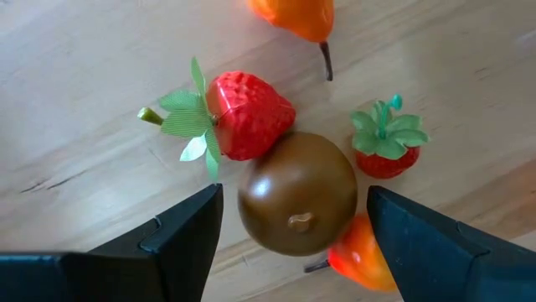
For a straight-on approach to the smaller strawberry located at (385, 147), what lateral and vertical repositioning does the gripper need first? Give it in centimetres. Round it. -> right by 3 centimetres, up by 2 centimetres
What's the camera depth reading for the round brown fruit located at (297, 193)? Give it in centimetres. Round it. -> 10 centimetres
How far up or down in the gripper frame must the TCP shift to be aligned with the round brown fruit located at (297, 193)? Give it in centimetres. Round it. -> up by 1 centimetre
